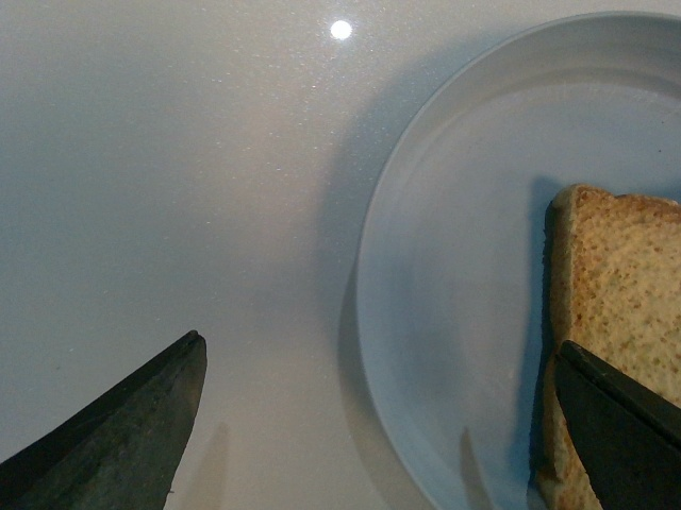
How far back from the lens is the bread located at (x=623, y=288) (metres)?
0.144 m
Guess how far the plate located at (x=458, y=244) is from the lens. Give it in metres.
0.157 m
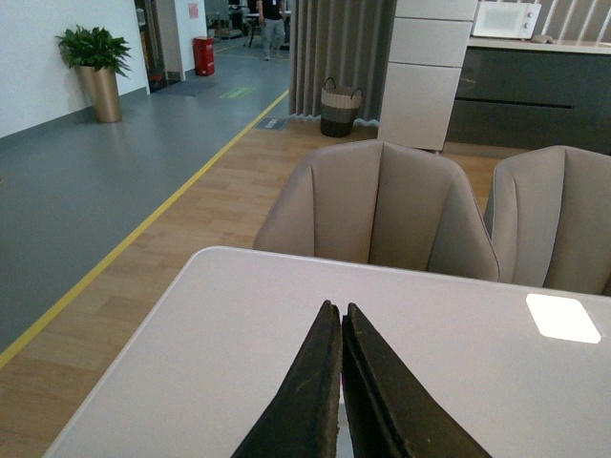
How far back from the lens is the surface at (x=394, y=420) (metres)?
0.062 m
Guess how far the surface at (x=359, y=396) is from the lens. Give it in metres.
0.077 m
